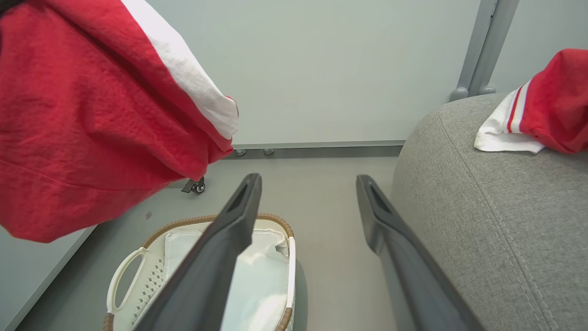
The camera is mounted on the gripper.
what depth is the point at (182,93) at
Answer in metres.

Depth: 0.174 m.

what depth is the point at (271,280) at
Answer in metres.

Depth: 0.456 m.

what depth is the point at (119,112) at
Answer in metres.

Depth: 0.167 m.

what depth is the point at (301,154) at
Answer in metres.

Depth: 0.828 m.

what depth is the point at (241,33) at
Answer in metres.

Depth: 0.559 m.

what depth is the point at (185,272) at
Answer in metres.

Depth: 0.065 m.

